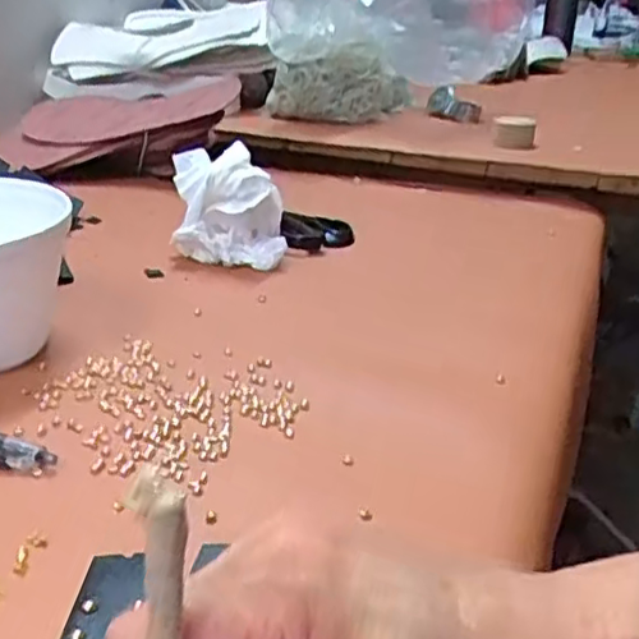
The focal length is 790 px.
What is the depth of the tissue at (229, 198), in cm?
59.1
